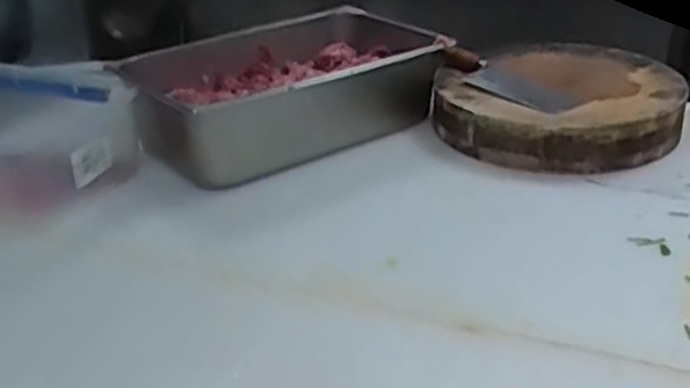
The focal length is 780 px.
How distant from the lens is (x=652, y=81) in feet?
4.172

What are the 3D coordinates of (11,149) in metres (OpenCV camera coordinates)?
(-0.460, -0.061, 1.070)

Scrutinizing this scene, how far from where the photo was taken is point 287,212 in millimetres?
1096

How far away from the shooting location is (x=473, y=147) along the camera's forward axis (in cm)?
122.9

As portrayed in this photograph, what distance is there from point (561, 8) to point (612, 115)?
0.975 meters

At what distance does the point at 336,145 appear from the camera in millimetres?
1265

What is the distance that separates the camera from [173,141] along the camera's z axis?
3.831 feet

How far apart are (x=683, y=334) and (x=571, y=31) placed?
139.2 centimetres

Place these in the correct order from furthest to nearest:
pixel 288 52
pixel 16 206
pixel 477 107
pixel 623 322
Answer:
pixel 288 52 > pixel 477 107 > pixel 16 206 > pixel 623 322

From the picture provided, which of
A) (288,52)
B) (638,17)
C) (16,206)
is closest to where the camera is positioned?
(16,206)

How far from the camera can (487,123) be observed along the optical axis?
1183 mm

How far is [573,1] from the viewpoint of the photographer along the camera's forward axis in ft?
6.708

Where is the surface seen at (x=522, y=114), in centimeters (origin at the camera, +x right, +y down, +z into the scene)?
(26.3, -11.9, 117.0)

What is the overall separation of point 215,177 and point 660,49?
4.797 ft

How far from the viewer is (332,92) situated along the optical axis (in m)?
1.226

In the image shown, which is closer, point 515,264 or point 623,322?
point 623,322

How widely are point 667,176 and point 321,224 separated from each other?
0.518 meters

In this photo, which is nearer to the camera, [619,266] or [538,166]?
[619,266]

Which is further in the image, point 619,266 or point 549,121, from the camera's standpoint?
point 549,121

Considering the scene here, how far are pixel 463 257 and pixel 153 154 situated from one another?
0.559m

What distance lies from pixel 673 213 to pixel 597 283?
0.214 m

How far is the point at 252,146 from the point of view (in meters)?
1.178

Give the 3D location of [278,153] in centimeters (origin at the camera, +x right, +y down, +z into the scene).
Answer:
(-10.2, -6.3, 121.1)
